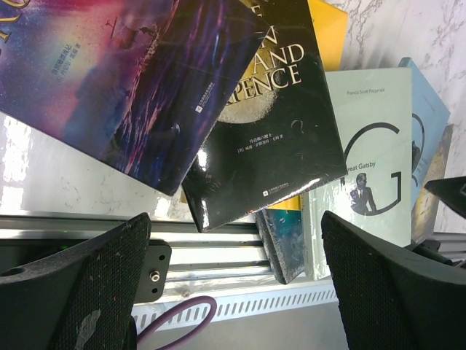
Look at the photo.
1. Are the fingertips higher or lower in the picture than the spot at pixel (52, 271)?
Higher
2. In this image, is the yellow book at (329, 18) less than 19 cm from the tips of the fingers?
No
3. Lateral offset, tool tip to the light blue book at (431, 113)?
Right 27.2 cm
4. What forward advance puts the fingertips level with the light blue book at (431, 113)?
Roughly 23.5 cm
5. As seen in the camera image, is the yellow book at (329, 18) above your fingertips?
Yes
